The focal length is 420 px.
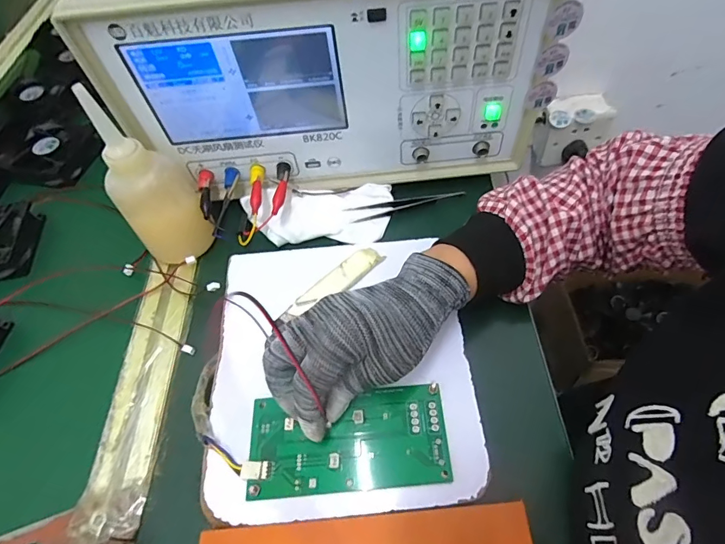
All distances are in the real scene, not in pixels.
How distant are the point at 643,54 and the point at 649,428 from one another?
0.52 meters

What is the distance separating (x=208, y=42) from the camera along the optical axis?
306 mm

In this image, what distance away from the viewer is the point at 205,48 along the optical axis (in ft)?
1.02

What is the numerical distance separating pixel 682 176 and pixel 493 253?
142 mm

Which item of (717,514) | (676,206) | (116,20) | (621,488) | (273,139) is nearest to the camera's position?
(717,514)

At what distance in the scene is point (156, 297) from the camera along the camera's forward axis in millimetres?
390

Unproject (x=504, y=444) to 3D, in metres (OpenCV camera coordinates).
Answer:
(0.114, 0.138, 0.329)

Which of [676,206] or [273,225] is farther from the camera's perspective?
[273,225]

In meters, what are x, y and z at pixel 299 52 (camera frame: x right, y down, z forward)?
(-0.047, -0.167, 0.316)

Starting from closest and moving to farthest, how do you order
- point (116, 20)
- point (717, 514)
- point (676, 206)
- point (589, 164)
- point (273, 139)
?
point (717, 514) → point (676, 206) → point (116, 20) → point (589, 164) → point (273, 139)

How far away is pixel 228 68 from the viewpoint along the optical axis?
32.5 centimetres

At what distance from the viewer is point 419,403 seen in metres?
0.30

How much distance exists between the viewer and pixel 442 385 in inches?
12.50

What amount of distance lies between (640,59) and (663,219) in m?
0.39

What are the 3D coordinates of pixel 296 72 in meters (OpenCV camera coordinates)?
(-0.051, -0.158, 0.330)

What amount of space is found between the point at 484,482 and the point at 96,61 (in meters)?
0.40

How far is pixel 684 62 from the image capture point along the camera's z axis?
1.688ft

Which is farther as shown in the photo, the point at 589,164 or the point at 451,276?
the point at 589,164

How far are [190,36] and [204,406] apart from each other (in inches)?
10.50

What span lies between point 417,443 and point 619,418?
126 mm

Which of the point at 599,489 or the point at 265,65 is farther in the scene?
the point at 265,65

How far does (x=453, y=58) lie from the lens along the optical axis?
320mm

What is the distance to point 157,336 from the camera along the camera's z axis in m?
0.36
